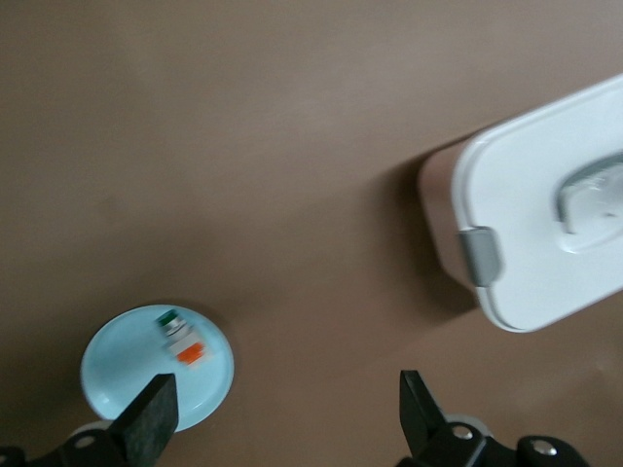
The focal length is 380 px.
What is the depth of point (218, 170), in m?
0.472
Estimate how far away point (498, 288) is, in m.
0.407
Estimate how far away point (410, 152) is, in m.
0.519
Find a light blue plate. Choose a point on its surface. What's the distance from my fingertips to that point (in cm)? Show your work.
Where the fingertips would meet: at (291, 380), depth ≈ 16.4 cm
Light blue plate: at (127, 354), depth ≈ 48.7 cm
Forward = object depth - fingertip depth = 48.7 - 16.4 = 32.3 cm
Right of the fingertips ≈ -23.4 cm
Down from the fingertips ≈ 9.0 cm
Total distance = √(forward² + right² + down²) = √(32.3² + (-23.4)² + 9.0²) = 40.9 cm
